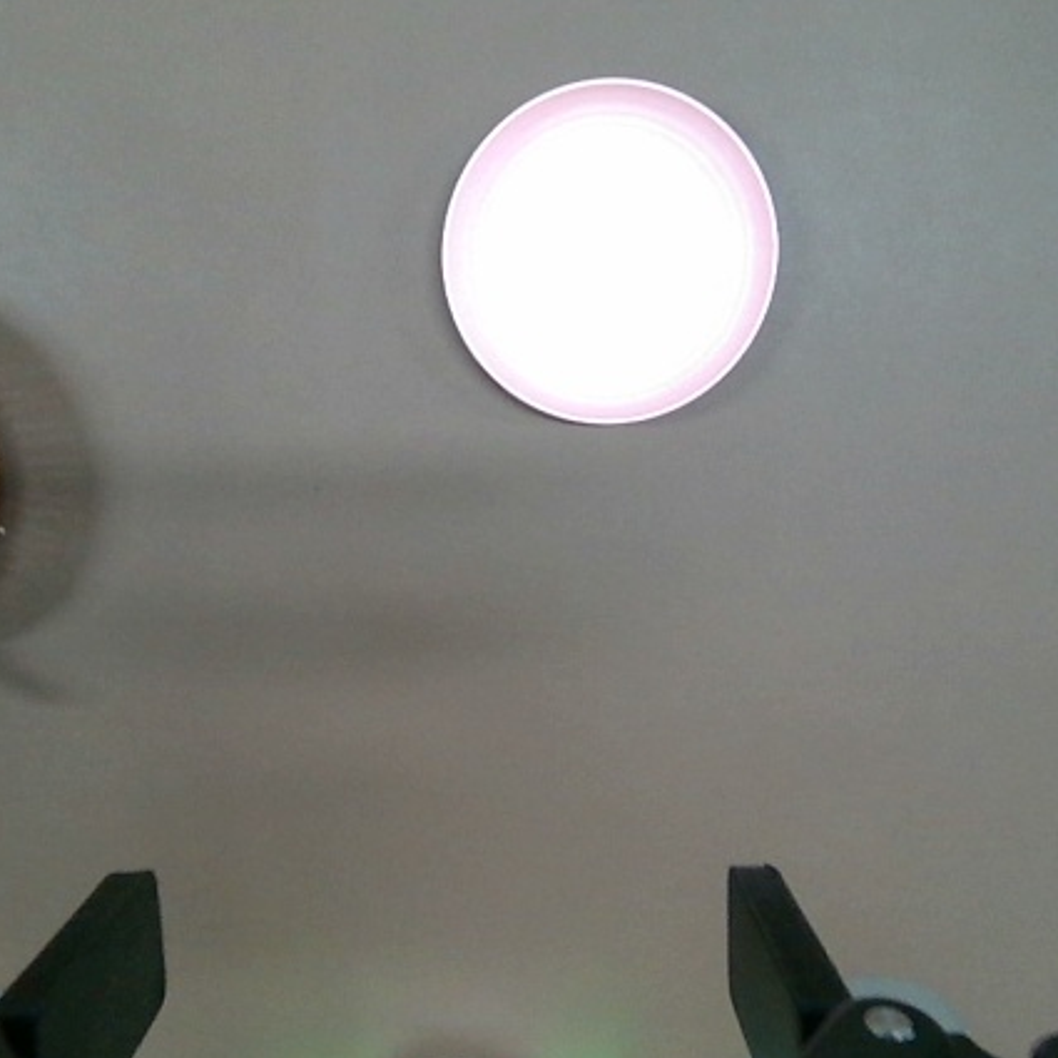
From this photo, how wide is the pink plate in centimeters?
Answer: 19.5 cm
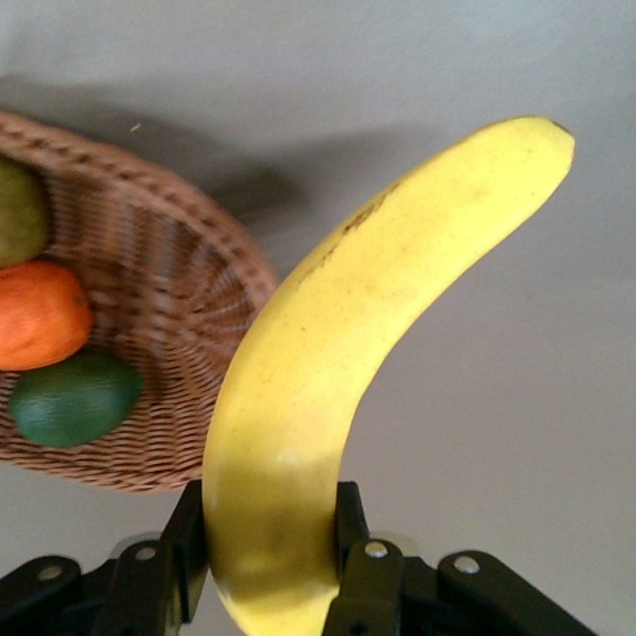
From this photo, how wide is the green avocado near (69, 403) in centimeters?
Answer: 5.8 cm
